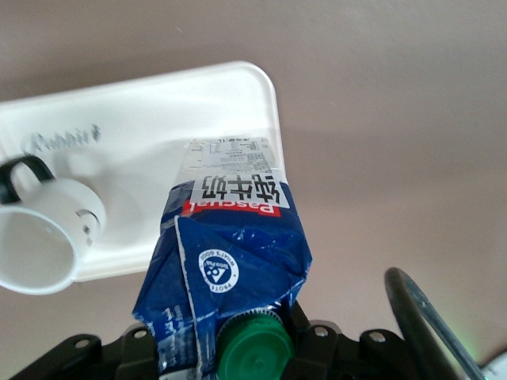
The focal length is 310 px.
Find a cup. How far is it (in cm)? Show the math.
Pixel: (48, 251)
Edges: (53, 174), (53, 292)
Size in pixels = 292 - 174 = 118 px
Actual size ≈ 12.3 cm
Distance = focal length * actual size / size in pixels = 310 * 12.3 / 118 = 32.3 cm
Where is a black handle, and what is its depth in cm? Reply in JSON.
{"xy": [9, 195], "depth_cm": 27.4}
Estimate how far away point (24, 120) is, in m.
0.32
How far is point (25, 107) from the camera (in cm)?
31.1
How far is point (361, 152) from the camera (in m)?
0.36
